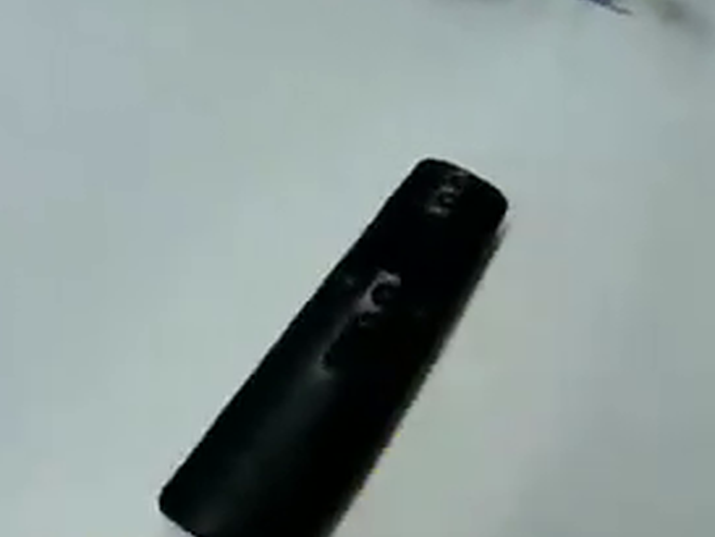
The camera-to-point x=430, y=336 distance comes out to 6.6 inches.
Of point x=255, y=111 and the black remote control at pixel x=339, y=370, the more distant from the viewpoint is point x=255, y=111.
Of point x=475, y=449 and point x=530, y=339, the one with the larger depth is point x=530, y=339.
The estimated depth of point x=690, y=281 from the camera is 8.4 inches.
